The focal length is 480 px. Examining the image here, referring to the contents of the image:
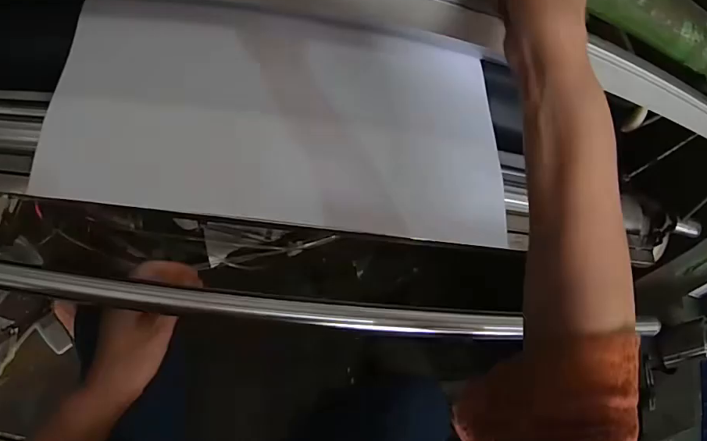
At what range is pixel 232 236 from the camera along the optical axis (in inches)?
40.57

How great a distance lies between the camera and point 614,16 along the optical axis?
0.379 metres

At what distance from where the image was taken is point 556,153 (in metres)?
0.260

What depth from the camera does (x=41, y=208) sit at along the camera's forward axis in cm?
89.6

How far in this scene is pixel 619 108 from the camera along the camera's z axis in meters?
0.627

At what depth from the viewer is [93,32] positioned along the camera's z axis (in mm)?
414

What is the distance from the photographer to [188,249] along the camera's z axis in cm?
97.7

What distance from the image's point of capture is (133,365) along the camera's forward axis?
327mm
